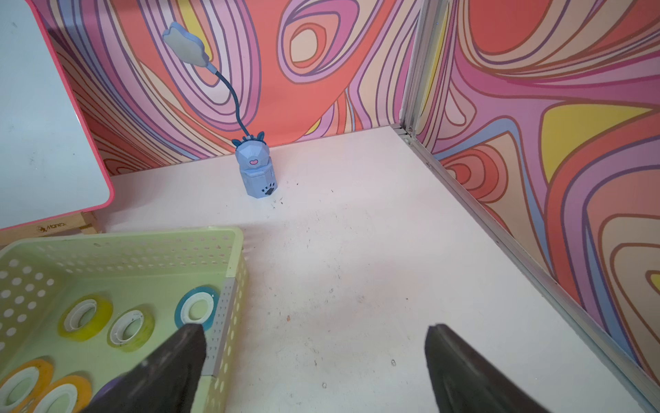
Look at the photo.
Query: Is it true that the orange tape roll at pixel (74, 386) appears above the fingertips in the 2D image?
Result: No
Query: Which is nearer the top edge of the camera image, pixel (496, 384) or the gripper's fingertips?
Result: The gripper's fingertips
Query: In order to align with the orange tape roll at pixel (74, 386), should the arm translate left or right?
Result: Left
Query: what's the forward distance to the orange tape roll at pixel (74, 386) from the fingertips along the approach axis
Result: 7.7 cm
